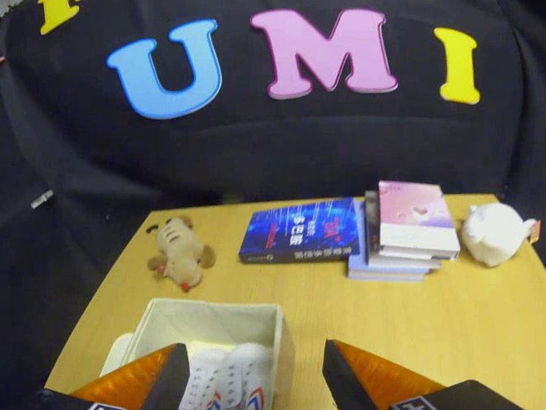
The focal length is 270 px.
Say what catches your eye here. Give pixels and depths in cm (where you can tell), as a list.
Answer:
- white soft toy (495,232)
- wooden tabletop (449,320): 38.2 cm
- storage box (217,320): 35.4 cm
- plush toy (179,254): 58.9 cm

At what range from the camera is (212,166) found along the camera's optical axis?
834 mm

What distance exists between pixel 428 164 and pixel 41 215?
1.41 m

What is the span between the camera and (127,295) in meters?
0.58

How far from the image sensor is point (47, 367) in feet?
1.79

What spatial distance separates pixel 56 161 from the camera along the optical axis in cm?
80.8

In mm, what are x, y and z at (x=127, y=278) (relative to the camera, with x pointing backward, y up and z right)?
(-634, -217, -390)

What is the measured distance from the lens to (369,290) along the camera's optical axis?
0.49 m

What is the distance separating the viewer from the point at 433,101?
25.76 inches

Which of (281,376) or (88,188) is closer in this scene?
(281,376)

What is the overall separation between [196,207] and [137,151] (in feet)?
1.02

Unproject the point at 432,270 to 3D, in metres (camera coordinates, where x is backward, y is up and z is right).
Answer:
(-0.498, -0.147, 0.344)

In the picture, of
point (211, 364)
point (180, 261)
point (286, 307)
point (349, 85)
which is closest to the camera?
point (211, 364)

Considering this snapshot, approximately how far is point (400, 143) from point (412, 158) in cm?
7.1

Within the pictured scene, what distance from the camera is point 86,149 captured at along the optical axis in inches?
31.64

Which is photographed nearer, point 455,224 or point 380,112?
point 455,224

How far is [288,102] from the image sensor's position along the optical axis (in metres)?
0.70

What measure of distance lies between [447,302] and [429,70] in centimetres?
69.2
